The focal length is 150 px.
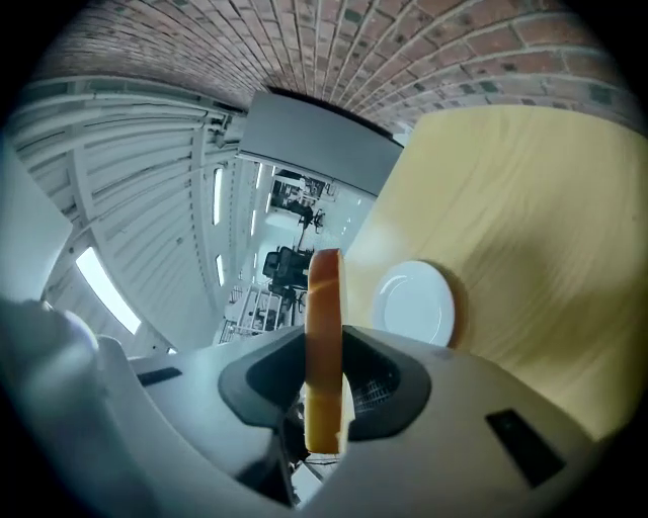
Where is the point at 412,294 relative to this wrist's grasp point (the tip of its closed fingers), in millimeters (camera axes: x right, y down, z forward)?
(132, 2, 92)

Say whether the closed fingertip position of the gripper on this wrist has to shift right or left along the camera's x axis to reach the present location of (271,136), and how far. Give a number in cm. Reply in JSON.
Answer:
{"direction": "left", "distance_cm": 41.5}

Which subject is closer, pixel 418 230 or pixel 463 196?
pixel 463 196

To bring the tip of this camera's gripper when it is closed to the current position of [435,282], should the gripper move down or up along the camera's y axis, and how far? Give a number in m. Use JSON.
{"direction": "up", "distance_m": 0.021}

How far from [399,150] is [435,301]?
148.9cm

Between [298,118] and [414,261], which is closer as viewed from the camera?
[414,261]

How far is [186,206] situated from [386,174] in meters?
3.405

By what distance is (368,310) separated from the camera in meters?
0.298

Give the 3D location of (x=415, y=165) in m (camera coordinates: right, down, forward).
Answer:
(0.187, -0.189, 0.262)

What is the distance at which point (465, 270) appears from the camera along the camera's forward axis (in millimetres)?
141

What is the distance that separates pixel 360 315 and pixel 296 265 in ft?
5.901

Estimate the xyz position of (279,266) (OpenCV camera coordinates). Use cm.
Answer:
(-57.7, 12.6, 189.0)

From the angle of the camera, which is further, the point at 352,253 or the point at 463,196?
the point at 352,253

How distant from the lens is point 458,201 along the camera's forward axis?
6.47 inches

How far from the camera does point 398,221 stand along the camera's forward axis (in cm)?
28.3

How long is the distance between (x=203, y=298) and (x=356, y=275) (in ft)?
16.778

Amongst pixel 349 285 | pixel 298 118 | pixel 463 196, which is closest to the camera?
pixel 463 196

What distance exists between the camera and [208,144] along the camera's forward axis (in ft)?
6.722

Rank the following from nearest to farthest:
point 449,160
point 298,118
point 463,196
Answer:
point 463,196 < point 449,160 < point 298,118

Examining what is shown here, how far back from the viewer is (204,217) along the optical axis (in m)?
2.715

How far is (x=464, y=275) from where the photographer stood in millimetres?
140

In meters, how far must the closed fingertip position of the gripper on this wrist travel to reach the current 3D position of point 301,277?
2.025

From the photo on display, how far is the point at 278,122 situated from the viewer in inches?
36.47

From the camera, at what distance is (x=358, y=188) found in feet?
4.389

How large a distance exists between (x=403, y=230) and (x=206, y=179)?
3.566m

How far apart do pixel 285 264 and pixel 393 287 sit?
5.896ft

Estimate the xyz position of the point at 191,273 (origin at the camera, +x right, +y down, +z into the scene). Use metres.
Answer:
(-3.228, 0.412, 2.993)
